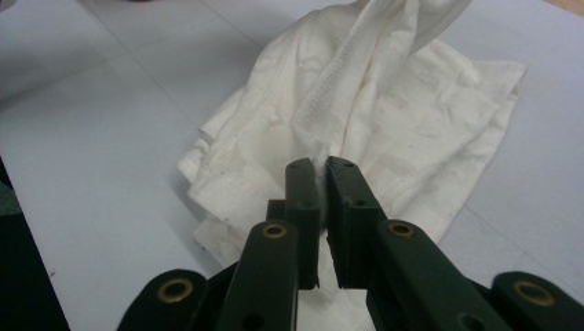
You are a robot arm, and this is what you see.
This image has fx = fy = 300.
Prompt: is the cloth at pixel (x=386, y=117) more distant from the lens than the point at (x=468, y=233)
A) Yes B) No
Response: A

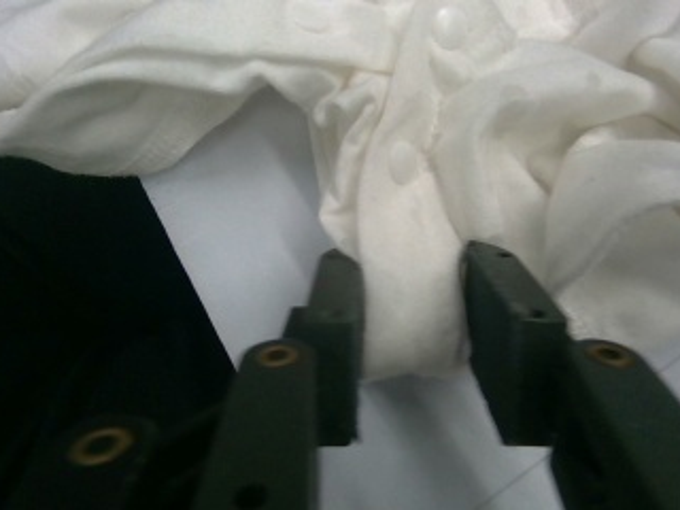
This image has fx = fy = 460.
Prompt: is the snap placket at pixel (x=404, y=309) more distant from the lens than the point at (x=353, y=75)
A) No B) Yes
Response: A

